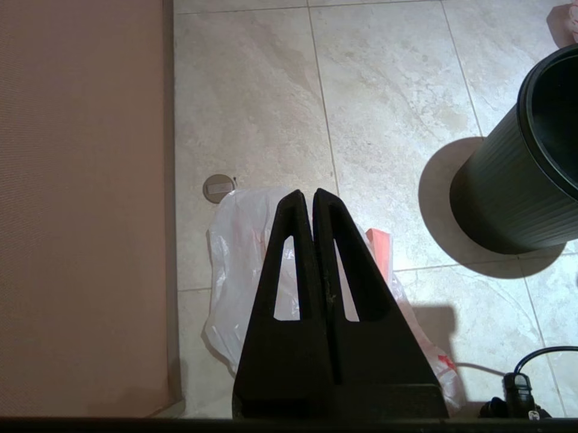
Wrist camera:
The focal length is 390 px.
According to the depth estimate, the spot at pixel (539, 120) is 0.67 m from the camera.
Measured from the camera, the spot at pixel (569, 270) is 0.72 m away.
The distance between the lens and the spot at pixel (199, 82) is 0.83 m.
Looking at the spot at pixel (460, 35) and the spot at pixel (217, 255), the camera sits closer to the spot at pixel (217, 255).
